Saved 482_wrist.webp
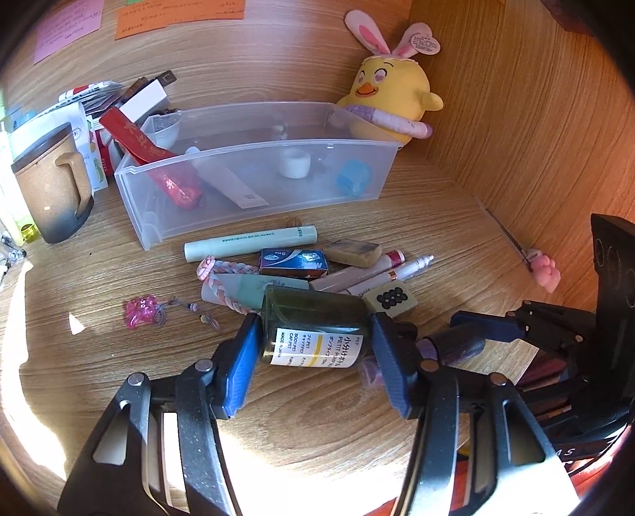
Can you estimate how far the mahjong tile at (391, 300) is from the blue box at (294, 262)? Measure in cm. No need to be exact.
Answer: ~7 centimetres
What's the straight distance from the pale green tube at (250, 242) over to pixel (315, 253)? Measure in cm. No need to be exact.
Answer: ~5 centimetres
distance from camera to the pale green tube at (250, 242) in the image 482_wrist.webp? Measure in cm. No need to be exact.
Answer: ~18 centimetres
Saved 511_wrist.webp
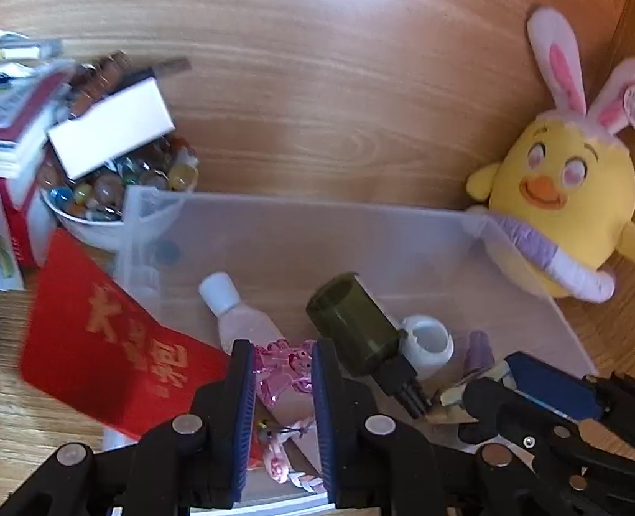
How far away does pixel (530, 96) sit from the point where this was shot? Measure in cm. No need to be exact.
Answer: ~33 centimetres
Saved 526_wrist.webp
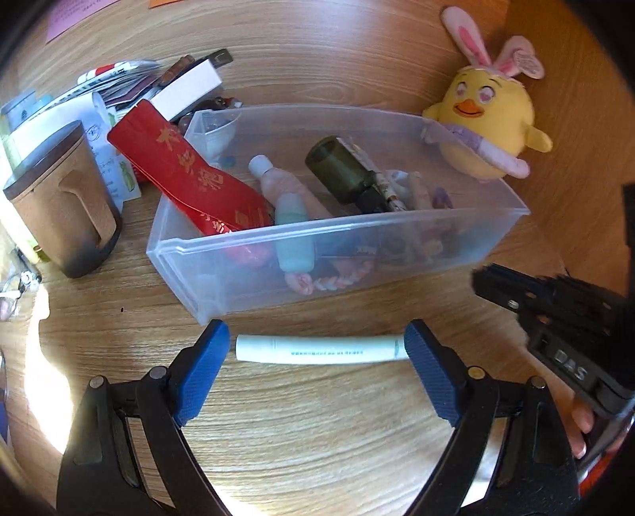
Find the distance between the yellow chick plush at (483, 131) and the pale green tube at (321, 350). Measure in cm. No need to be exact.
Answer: ~30 centimetres
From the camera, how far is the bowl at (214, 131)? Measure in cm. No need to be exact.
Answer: ~19 centimetres
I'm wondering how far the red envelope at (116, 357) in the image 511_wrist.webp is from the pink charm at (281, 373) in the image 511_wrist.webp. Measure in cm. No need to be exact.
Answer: ~6 centimetres
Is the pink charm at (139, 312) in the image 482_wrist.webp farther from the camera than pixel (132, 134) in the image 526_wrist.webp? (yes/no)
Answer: yes
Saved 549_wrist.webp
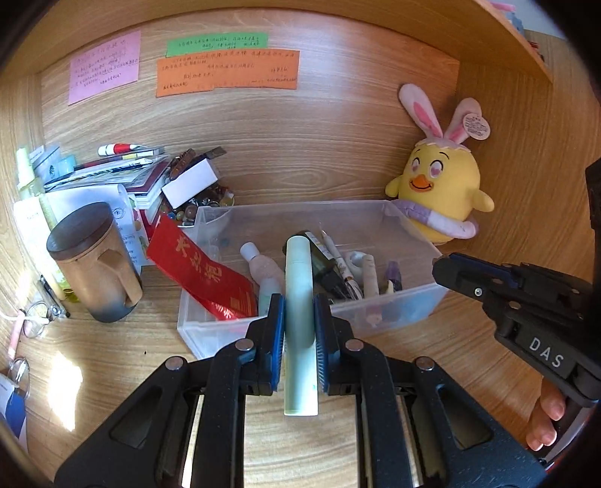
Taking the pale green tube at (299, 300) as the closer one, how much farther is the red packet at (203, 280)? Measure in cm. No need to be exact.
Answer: ~6 centimetres
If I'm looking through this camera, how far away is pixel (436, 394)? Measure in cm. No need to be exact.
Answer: ~5 centimetres
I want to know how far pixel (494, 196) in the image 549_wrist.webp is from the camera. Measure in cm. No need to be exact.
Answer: ~28 centimetres
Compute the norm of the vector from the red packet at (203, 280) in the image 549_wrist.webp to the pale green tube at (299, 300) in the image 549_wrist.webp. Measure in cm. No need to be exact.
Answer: ~10 centimetres
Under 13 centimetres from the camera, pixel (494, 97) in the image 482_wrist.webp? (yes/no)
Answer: no
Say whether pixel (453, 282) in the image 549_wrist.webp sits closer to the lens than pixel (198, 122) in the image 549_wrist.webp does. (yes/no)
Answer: yes
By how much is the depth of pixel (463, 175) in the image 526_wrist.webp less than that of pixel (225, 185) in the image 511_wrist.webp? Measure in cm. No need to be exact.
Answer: 11 centimetres
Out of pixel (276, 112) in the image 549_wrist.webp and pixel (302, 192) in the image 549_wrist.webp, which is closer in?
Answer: pixel (276, 112) in the image 549_wrist.webp
